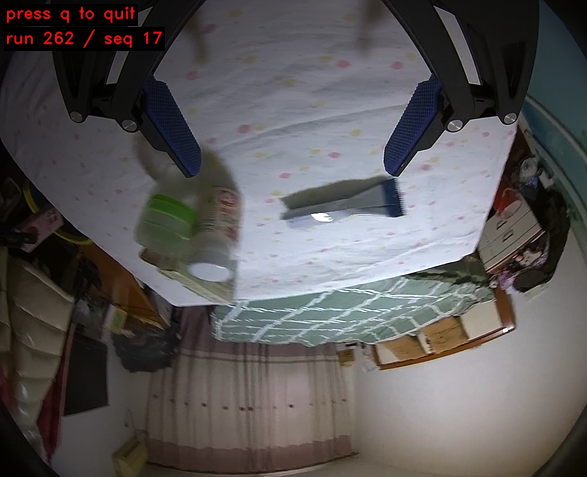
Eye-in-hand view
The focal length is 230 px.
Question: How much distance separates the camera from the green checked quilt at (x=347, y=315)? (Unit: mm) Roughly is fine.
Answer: 1400 mm

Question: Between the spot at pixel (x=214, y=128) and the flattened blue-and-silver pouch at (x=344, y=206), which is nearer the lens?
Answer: the spot at pixel (x=214, y=128)

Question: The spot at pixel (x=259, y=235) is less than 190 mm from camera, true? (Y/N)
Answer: N

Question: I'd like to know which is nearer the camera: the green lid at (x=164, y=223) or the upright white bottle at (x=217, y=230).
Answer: the green lid

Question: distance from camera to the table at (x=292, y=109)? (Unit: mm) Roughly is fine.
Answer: 153 mm

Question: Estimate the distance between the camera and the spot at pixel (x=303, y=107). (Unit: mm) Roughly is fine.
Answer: 152 mm

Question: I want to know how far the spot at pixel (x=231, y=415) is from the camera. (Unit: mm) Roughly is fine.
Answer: 2156 mm

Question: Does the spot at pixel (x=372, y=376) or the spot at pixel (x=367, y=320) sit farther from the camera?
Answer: the spot at pixel (x=372, y=376)

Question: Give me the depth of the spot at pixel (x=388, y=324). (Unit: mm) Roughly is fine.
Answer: 1866 mm

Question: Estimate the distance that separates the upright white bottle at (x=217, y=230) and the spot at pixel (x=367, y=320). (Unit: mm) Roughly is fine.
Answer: 1682 mm

